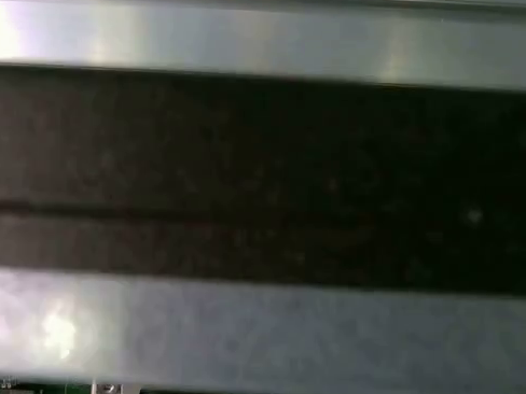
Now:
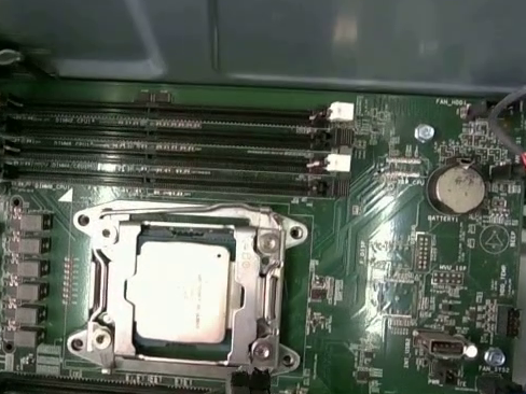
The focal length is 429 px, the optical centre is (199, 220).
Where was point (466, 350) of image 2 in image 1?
out of view
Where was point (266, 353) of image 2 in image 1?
out of view
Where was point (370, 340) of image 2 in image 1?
out of view
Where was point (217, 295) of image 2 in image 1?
out of view
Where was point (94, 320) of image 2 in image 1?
out of view
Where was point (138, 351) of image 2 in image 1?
out of view
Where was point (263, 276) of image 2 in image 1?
out of view
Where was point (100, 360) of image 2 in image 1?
out of view
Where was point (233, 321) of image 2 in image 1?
out of view
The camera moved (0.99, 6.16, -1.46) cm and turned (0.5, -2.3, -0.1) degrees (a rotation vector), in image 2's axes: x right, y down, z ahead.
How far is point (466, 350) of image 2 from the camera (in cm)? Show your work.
Same point in image 1: out of view, so can't triangulate
Depth ≈ 17.0 cm
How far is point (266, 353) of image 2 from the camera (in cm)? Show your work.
Same point in image 1: out of view, so can't triangulate
Depth ≈ 18.1 cm
